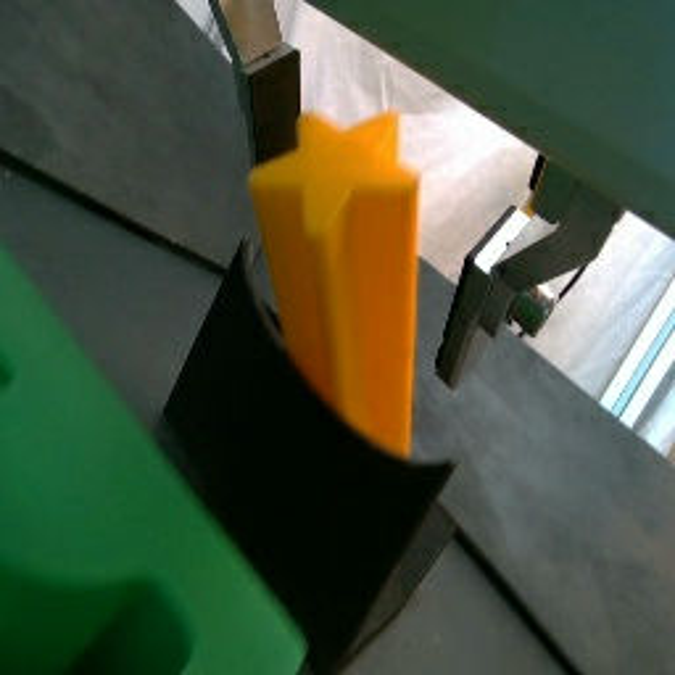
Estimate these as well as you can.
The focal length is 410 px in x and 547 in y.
Determine whether the spot at column 620, row 618 is positioned at a distance of less than 470mm from the camera. Yes or no?
Yes
what depth is the spot at column 315, row 518 at
(in millimetres)
155mm
Is the distance from the camera to the spot at column 304, row 80 smaller than the distance from the camera to the spot at column 212, row 586? Yes or no?
No
